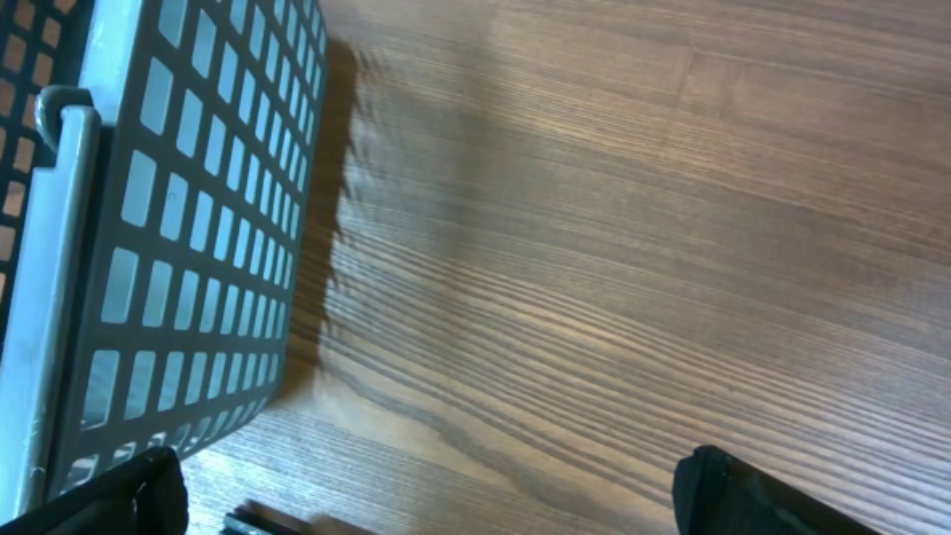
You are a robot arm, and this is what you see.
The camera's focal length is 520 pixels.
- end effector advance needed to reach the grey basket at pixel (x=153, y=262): 11.5 cm.
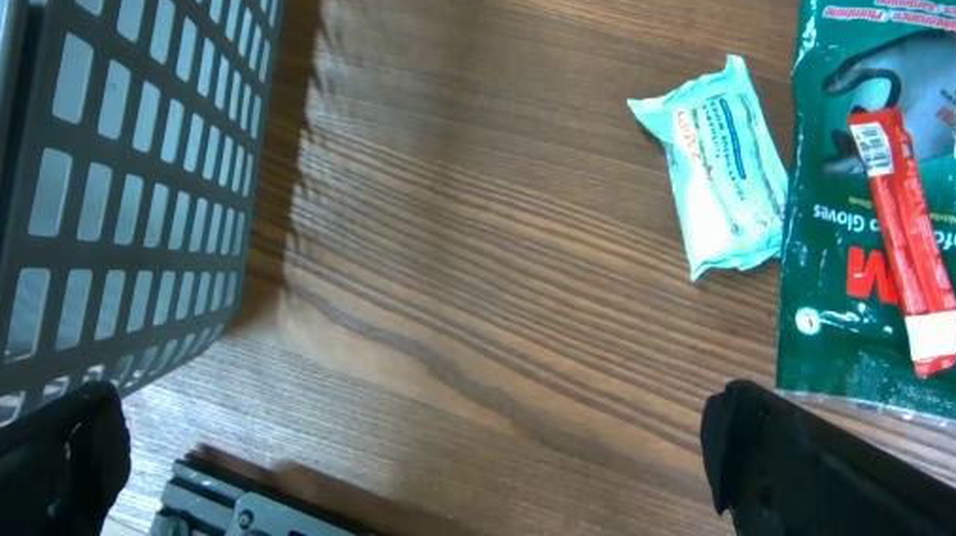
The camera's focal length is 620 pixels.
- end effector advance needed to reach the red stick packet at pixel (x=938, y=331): 20.5 cm.
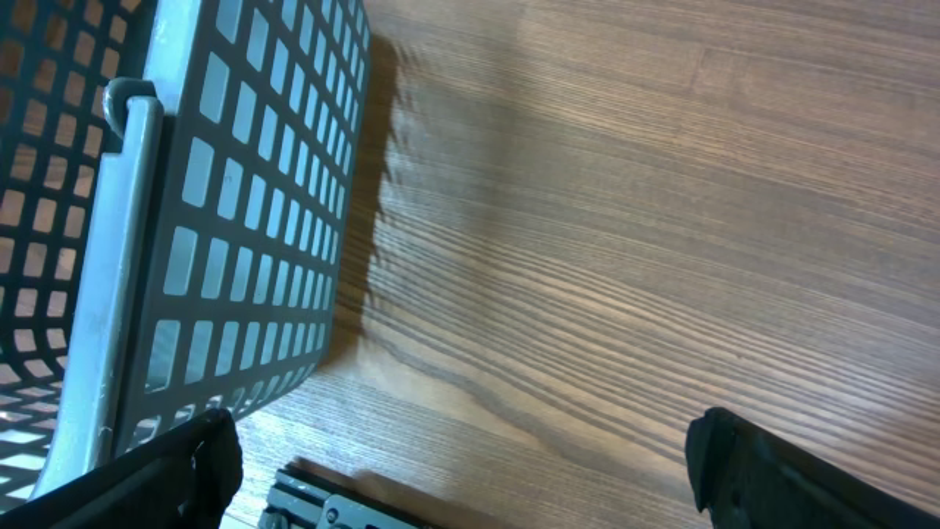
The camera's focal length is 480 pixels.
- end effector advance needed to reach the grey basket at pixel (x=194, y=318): 9.7 cm.
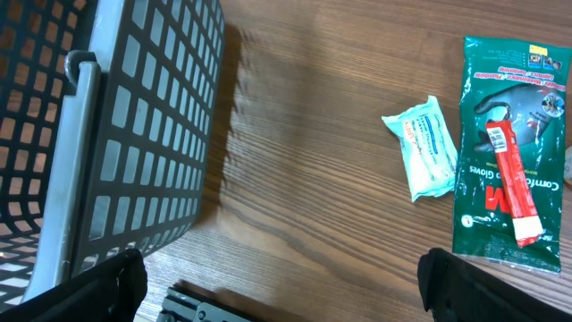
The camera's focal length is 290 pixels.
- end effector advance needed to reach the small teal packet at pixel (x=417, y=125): 27.5 cm.
